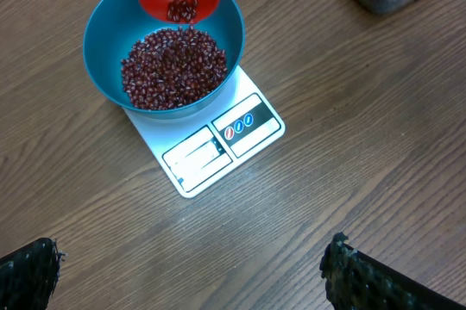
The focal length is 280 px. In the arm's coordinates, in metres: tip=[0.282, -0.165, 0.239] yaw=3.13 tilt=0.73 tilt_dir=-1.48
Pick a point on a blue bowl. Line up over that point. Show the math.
Blue bowl: at (121, 24)
Where the gripper would land: (210, 239)
Error right in the image ~ -0.103 m
Error up in the image ~ 0.246 m
Image right, in the arm's axes = (cos(yaw), sin(yaw)) = (cos(3.13), sin(3.13)) = (-1.000, 0.012)
Image up, in the arm's axes = (-sin(yaw), cos(yaw)) = (-0.012, -1.000)
Move = error right * image right + error up * image up = -0.103 * (-1.000, 0.012) + 0.246 * (-0.012, -1.000) = (0.100, -0.247) m
Goal = tip + move = (0.282, -0.165) + (0.100, -0.247) = (0.382, -0.412) m
Length of the move = sqrt(0.100**2 + (-0.247)**2) = 0.266 m
Lined up to begin with (within 0.02 m)? 0.266 >= 0.02, so no
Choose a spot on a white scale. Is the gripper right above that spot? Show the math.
White scale: at (202, 143)
Where the gripper would land: (210, 239)
Error right in the image ~ -0.009 m
Error up in the image ~ 0.113 m
Image right, in the arm's axes = (cos(yaw), sin(yaw)) = (cos(3.13), sin(3.13)) = (-1.000, 0.012)
Image up, in the arm's axes = (-sin(yaw), cos(yaw)) = (-0.012, -1.000)
Move = error right * image right + error up * image up = -0.009 * (-1.000, 0.012) + 0.113 * (-0.012, -1.000) = (0.008, -0.113) m
Goal = tip + move = (0.282, -0.165) + (0.008, -0.113) = (0.290, -0.278) m
Length of the move = sqrt(0.008**2 + (-0.113)**2) = 0.113 m
Lined up (within 0.02 m)? 0.113 >= 0.02, so no
